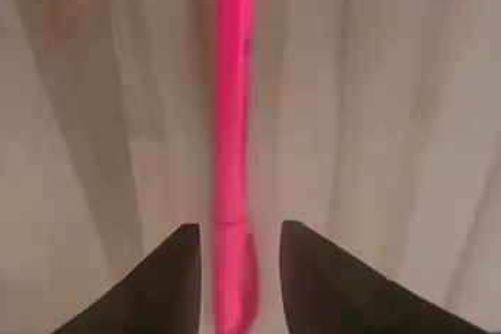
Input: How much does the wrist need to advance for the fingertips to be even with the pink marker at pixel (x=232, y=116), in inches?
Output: 1.3 inches
